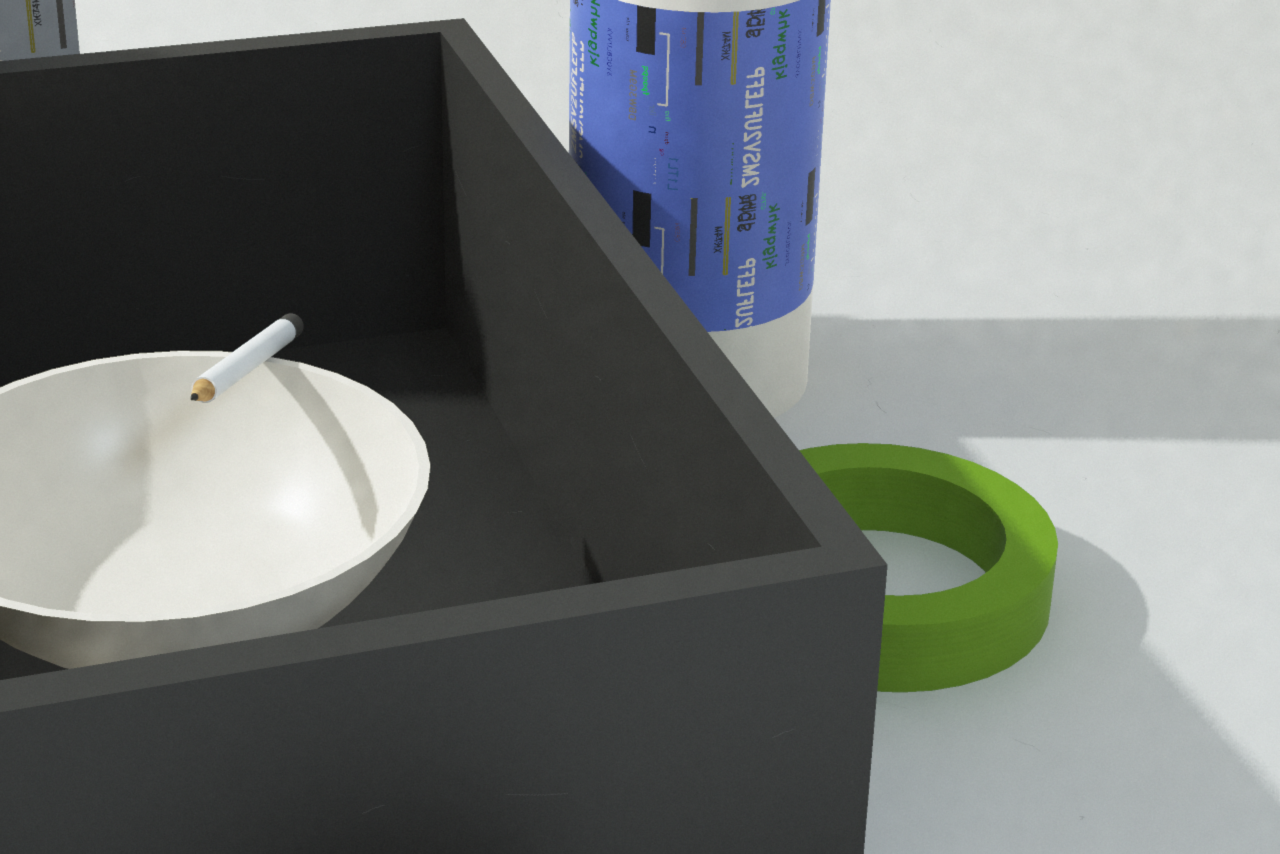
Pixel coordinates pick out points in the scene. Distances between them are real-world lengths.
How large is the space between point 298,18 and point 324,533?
58.0cm

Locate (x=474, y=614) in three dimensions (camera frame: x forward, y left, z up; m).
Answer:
(0.551, 0.037, -0.042)

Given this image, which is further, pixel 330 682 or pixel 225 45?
pixel 225 45

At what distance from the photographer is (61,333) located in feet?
2.893

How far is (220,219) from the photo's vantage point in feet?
2.889

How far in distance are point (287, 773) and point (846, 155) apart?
23.73 inches

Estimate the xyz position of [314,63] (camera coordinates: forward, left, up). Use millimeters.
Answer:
(864, 113, 127)

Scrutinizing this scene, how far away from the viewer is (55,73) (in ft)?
2.743

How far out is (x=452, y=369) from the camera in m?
0.902

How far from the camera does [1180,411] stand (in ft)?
2.925

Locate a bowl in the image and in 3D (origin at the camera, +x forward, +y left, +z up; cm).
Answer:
[193,504], at (72.1, 13.0, -2.3)

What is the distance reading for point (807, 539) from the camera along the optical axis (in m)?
0.588

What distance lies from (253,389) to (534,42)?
51.5cm

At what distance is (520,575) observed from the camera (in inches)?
30.78

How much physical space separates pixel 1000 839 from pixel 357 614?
0.211m

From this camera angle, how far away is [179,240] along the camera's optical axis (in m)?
0.879

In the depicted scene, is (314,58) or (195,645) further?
(314,58)

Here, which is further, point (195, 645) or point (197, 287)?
point (197, 287)
